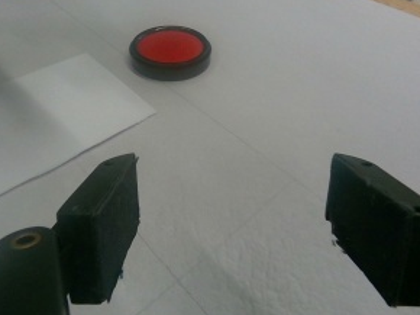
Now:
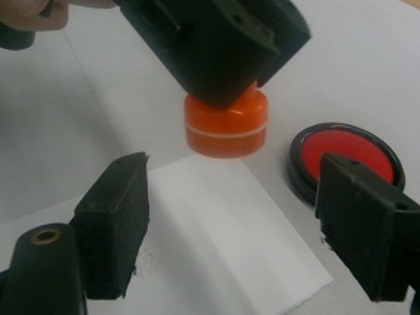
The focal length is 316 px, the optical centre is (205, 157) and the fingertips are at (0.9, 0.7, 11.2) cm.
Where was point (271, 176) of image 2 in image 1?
[116, 64]
